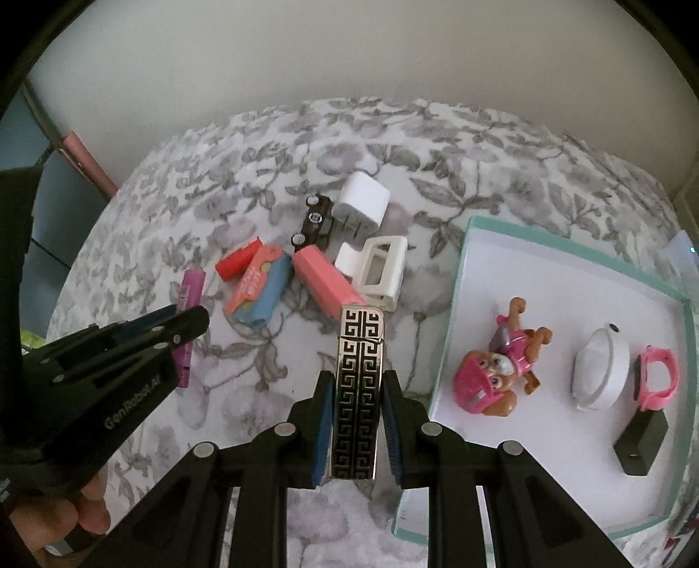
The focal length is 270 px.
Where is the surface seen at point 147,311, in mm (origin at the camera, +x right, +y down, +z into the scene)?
(-252, 5, 257)

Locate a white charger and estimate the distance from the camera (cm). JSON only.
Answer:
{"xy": [360, 206], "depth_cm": 20.8}

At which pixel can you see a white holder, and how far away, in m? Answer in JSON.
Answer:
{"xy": [377, 271], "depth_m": 0.188}

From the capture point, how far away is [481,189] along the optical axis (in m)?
0.232

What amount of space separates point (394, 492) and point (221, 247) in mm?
285

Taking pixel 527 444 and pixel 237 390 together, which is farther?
pixel 237 390

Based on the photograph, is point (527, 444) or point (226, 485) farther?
point (527, 444)

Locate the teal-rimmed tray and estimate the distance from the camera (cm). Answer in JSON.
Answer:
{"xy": [553, 291], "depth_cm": 17.6}

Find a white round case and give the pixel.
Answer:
[601, 368]

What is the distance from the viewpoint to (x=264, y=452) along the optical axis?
0.068 metres

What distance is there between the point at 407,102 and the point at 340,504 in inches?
19.73

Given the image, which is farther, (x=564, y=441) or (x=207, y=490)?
(x=564, y=441)

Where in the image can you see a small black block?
(640, 441)

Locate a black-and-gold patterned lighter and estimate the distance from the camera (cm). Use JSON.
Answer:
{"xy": [358, 393], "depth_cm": 11.0}

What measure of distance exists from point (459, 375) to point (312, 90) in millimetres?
536

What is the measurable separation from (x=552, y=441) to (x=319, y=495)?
6.78 inches

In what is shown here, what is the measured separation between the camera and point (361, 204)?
0.209 meters

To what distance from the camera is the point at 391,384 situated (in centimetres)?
10.7

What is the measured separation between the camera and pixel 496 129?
10.58 inches

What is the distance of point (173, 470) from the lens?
0.054 meters

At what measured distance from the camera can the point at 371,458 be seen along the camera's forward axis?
0.341 feet

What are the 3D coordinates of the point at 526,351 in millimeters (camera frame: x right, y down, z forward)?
(107, 27, 142)

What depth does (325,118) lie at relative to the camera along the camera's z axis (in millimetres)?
343
